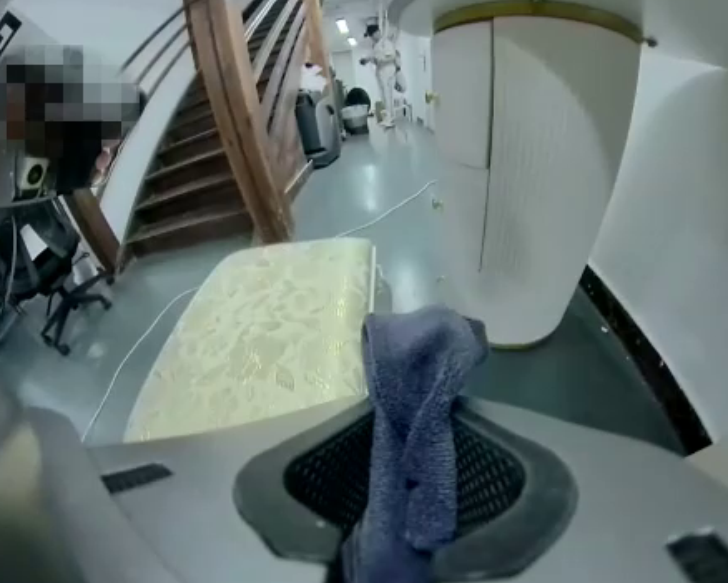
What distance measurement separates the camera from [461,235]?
1.576 feet

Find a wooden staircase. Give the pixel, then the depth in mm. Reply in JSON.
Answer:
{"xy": [228, 102], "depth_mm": 849}

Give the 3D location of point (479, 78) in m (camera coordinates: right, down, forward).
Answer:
(0.155, -0.306, 0.265)

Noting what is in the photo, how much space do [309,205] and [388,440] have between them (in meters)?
1.684

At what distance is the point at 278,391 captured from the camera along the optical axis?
203mm

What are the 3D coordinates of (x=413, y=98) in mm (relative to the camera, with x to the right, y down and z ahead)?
(787, -3529, 3818)

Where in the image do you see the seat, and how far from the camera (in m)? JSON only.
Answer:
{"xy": [261, 334], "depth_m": 0.252}

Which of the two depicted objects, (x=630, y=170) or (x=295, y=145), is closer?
(x=630, y=170)

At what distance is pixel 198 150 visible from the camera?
5.503 ft

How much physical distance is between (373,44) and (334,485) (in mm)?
4622

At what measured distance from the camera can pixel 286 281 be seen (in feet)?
1.011

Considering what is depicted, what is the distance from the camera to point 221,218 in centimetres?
139.8

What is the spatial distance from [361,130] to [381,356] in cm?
416.3

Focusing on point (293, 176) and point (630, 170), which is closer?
point (630, 170)

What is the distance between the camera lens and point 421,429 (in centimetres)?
8.9

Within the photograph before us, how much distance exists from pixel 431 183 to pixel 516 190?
1.348m

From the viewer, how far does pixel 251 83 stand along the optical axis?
0.874m

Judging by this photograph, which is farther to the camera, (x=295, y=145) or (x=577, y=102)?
(x=295, y=145)

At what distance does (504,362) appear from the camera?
59.7 centimetres

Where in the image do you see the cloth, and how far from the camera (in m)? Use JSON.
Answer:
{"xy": [411, 434], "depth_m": 0.090}
